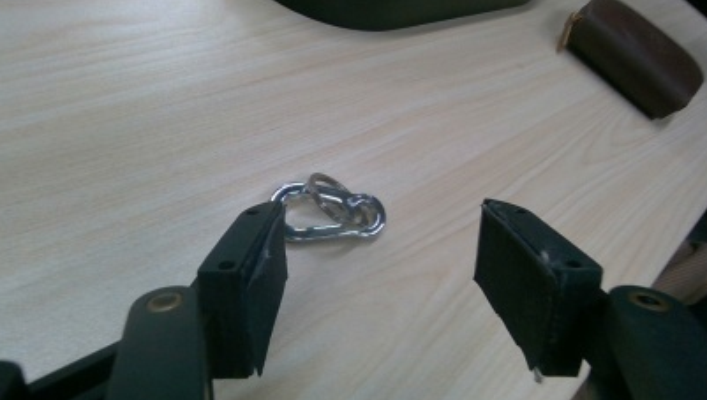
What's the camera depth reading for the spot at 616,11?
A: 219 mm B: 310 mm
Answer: B
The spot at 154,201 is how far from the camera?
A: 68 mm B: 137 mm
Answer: B
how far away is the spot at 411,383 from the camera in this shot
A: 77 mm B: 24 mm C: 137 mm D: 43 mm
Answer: C
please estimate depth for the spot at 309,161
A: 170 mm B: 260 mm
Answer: A
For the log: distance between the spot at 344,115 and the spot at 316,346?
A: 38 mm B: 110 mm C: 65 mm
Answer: B
